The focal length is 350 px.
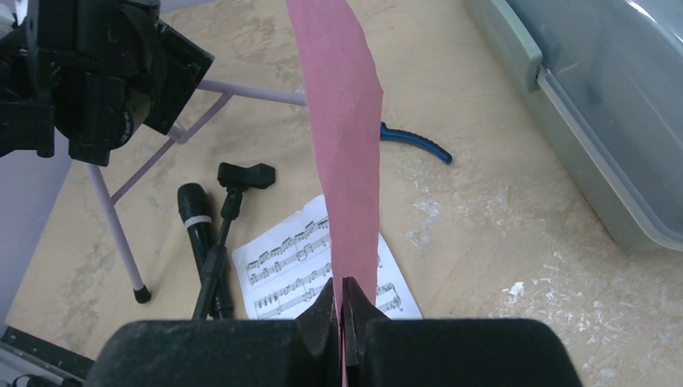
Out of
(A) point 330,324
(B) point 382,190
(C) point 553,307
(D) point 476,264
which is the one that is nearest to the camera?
(A) point 330,324

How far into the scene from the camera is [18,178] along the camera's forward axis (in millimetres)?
675

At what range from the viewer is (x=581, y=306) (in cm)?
32.6

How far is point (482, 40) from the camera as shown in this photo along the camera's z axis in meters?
0.455

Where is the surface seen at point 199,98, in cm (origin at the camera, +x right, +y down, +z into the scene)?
(-27.3, -18.2, 63.9)

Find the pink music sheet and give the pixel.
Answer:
(346, 144)

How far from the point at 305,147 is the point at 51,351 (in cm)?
54.9

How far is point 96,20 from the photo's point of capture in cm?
22.6

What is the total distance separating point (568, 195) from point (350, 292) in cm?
33.7

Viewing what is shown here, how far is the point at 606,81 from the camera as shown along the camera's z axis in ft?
0.768

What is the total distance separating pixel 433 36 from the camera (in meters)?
0.487

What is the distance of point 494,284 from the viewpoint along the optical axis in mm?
360

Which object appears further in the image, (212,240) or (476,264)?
(212,240)

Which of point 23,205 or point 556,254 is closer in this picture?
point 556,254

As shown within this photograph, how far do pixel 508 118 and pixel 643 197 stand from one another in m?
0.197

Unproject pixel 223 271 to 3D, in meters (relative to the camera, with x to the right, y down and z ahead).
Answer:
(-0.176, 0.104, 0.494)

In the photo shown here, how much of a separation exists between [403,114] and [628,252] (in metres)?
0.287

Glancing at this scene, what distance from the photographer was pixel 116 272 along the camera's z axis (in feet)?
1.899
